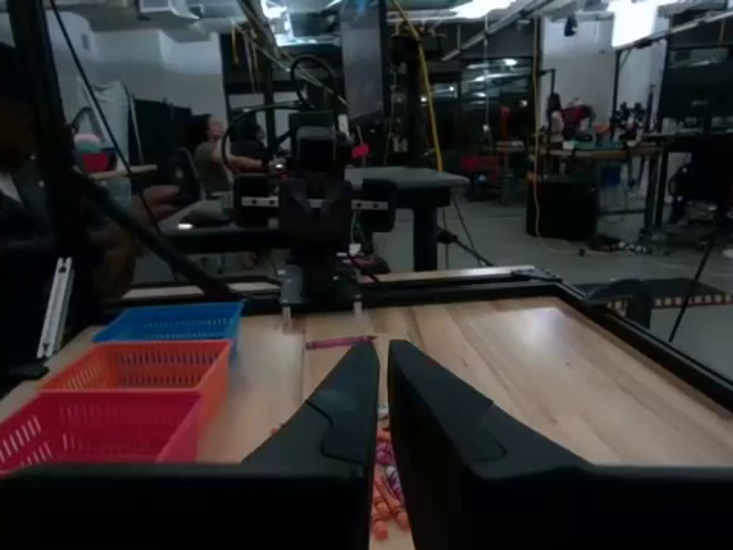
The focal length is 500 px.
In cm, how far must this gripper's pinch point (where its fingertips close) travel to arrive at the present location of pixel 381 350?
50.8

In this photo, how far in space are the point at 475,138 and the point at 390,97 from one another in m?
4.41

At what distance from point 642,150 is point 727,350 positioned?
2237mm

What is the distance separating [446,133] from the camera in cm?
518.4

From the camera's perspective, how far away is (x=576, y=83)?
16.464ft

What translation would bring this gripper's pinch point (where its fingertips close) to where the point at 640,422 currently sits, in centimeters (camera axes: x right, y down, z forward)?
(23.8, 11.1, 34.4)

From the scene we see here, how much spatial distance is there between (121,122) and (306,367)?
398.3 centimetres

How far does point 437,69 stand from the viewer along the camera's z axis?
507.7 centimetres

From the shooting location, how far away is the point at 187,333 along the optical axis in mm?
614

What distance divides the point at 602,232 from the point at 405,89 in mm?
3596

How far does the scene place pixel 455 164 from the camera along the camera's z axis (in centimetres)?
524.8

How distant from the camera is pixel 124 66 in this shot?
14.608 feet

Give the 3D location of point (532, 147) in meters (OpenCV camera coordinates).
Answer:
(1.609, -1.247, 4.994)

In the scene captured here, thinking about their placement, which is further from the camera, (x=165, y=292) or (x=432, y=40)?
(x=432, y=40)

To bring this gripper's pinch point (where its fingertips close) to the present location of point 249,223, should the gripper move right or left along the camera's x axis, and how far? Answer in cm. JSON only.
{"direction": "left", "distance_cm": 14.4}

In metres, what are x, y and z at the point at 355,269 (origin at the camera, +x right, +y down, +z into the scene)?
(-0.021, -0.009, 0.836)

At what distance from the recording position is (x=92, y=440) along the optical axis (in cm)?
41.0

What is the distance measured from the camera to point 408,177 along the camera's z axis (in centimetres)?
123.7

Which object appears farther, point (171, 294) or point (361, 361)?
point (171, 294)

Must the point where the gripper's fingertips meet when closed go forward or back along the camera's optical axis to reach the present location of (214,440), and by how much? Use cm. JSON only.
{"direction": "forward", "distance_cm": 32.7}

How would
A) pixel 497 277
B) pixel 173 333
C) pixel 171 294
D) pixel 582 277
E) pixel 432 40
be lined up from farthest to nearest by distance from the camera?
pixel 432 40
pixel 582 277
pixel 497 277
pixel 171 294
pixel 173 333

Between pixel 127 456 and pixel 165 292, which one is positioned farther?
pixel 165 292

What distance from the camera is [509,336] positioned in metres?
0.64

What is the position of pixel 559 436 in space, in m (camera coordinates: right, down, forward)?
(0.164, 0.138, 0.437)

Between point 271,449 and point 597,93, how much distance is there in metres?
5.72

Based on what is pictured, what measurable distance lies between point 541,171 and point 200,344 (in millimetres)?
4836

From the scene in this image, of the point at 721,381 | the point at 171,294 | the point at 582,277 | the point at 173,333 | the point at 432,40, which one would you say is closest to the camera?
the point at 721,381
